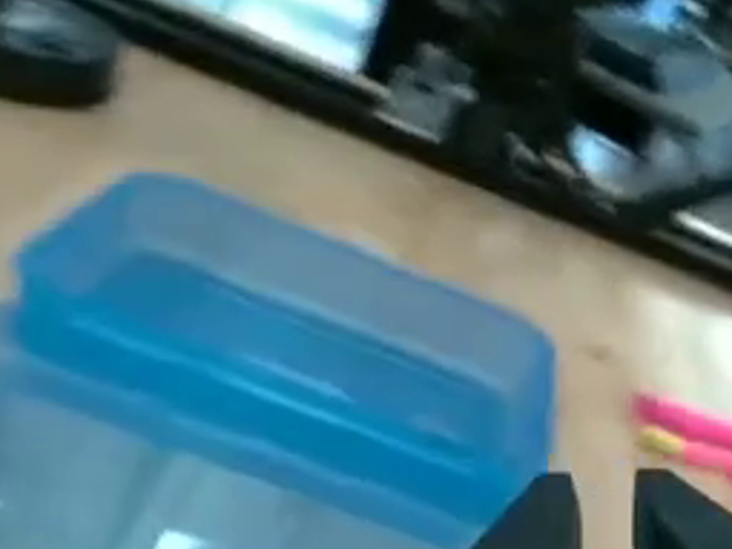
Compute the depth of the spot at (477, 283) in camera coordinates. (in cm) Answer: Approximately 61.2 centimetres.
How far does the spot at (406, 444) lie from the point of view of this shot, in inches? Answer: The depth is 13.7 inches.
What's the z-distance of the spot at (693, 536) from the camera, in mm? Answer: Roughly 81 millimetres.
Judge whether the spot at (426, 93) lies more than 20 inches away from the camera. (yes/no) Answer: Yes.
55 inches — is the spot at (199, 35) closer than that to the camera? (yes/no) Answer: Yes.
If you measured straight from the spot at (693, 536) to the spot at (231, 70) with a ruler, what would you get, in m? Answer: It comes to 0.750 metres.
